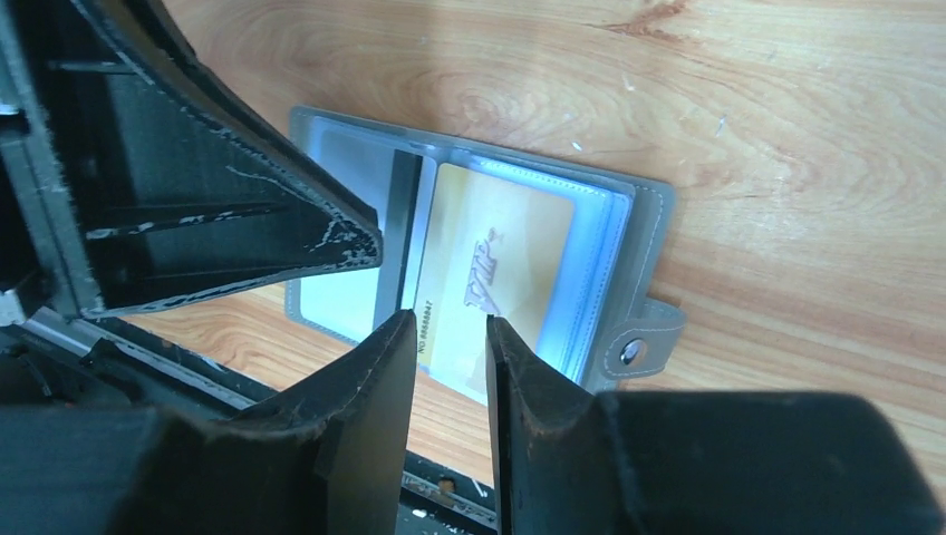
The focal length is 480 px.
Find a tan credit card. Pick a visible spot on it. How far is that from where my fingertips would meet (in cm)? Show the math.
Where the fingertips would meet: pixel (448, 322), depth ≈ 14.9 cm
Tan credit card: pixel (501, 222), depth ≈ 17.4 cm
Forward = object depth - fingertip depth = 17.4 - 14.9 = 2.5 cm
Right of the fingertips ≈ 1.8 cm
Down from the fingertips ≈ -3.3 cm
Straight-line distance = sqrt(forward^2 + right^2 + down^2) = sqrt(2.5^2 + 1.8^2 + (-3.3)^2) = 4.5 cm
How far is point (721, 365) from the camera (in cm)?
17.1
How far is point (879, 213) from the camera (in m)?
0.142
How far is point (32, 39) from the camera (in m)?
0.100
